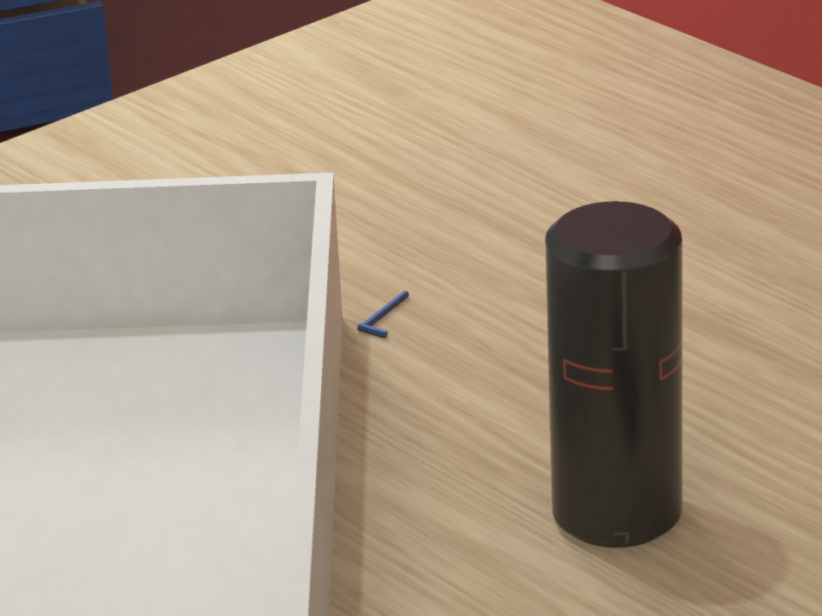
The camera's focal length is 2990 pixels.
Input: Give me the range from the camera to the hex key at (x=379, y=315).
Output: Approximately 1.37 meters.
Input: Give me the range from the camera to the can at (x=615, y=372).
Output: Approximately 1.16 meters.
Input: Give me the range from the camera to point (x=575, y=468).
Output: Approximately 1.19 meters.
